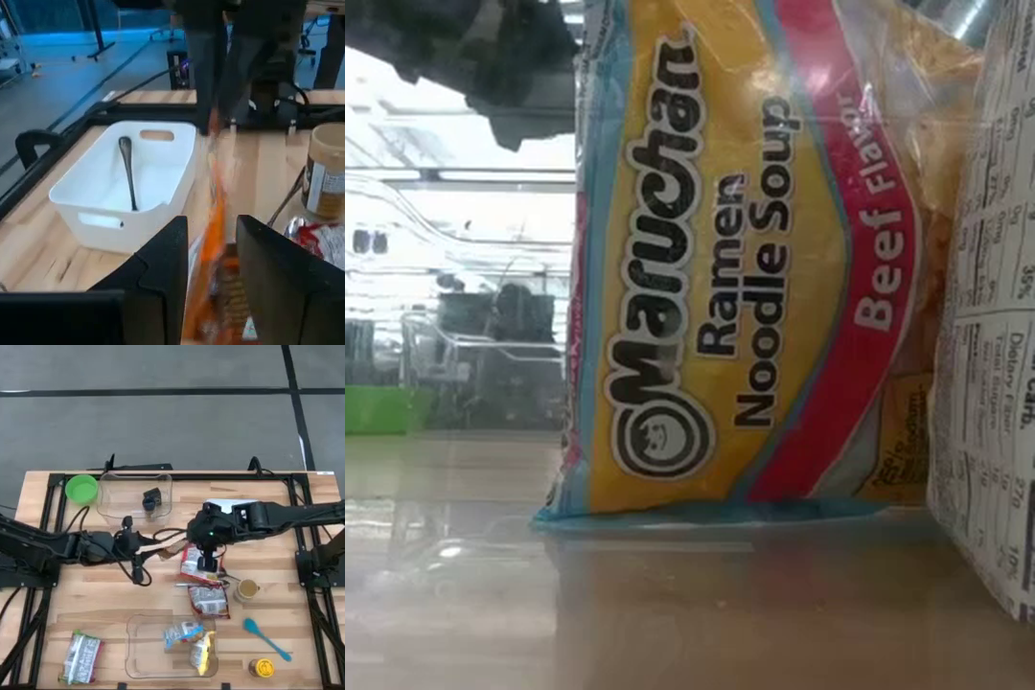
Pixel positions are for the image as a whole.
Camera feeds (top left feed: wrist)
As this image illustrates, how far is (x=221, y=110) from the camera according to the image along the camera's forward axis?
16.9 centimetres

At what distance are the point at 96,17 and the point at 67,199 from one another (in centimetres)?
484.2

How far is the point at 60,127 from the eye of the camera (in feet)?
8.935

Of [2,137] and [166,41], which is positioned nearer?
[2,137]

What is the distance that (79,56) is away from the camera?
4.430 m

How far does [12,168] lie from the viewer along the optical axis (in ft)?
7.421

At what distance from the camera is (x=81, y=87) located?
11.254 feet

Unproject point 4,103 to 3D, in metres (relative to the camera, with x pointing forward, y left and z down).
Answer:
(3.377, 1.783, -0.738)

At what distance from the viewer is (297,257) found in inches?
2.83

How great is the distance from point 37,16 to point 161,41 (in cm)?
195.8

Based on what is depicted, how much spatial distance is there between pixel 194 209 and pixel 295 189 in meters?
0.138

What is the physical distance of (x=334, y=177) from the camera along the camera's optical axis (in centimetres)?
33.1

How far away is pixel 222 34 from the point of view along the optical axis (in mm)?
173

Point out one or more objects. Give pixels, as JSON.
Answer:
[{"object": "packet", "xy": [212, 241]}]

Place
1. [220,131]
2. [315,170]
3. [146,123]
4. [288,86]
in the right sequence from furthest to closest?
1. [288,86]
2. [146,123]
3. [315,170]
4. [220,131]

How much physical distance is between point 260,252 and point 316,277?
19mm

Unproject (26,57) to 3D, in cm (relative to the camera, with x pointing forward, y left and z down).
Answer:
(444.4, 204.3, -160.5)

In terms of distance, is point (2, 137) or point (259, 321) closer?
point (259, 321)
